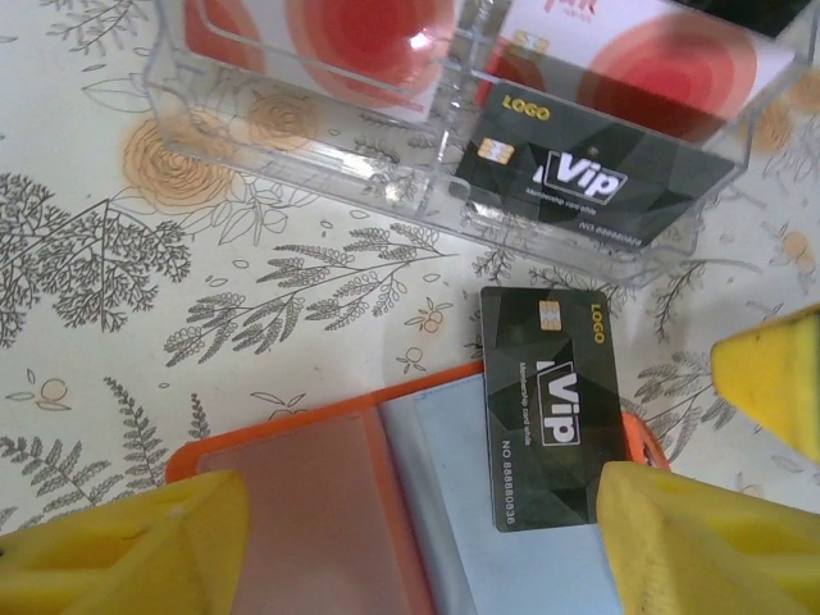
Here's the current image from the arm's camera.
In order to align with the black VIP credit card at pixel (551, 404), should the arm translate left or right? right
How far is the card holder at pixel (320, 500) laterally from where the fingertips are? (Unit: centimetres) left 3.3 centimetres
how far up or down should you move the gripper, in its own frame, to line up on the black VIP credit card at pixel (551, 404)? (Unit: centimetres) down 3.8 centimetres
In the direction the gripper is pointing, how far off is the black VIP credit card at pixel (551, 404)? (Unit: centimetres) approx. 7.7 centimetres
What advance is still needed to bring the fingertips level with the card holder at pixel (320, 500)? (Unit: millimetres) approx. 52 millimetres
